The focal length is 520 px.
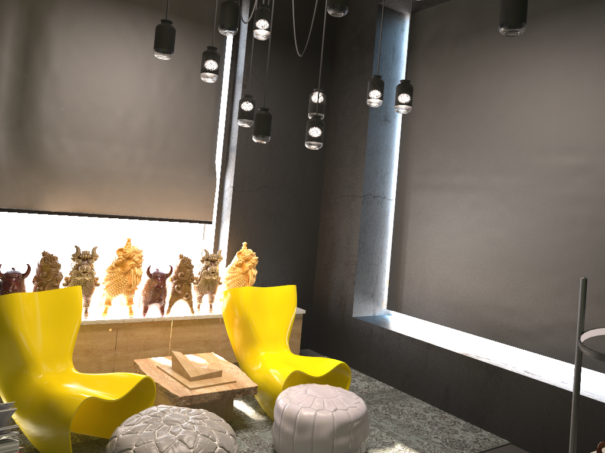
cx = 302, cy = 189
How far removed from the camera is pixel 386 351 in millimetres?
4796

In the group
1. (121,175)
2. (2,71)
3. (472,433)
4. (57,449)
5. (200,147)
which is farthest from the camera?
(200,147)

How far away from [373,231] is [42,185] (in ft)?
10.2

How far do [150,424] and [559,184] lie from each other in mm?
3325

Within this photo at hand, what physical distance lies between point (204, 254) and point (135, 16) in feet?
8.00

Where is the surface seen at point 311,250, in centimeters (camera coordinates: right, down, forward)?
(9, 68, 576)

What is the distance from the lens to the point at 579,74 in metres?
3.99

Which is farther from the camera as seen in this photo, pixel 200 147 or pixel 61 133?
pixel 200 147

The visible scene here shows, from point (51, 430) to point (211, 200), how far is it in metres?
2.83

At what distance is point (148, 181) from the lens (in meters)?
4.94

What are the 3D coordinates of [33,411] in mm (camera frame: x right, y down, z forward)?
(-1505, 1248, 2922)

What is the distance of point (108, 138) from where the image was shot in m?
4.74

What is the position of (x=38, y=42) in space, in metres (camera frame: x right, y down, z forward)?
(-2.21, -1.23, 4.38)

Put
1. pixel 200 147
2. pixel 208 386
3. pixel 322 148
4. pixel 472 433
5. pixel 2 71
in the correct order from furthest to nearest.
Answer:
1. pixel 322 148
2. pixel 200 147
3. pixel 2 71
4. pixel 472 433
5. pixel 208 386

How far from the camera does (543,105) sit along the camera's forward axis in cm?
421

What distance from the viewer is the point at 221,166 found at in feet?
17.6

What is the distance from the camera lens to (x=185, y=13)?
5.13 metres

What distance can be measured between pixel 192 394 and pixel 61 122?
261 centimetres

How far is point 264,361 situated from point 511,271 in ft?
7.00

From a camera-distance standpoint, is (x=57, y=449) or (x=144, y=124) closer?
(x=57, y=449)

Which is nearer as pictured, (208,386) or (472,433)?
(208,386)

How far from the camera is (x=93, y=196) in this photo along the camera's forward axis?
4.67 metres

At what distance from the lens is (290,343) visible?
5155 millimetres
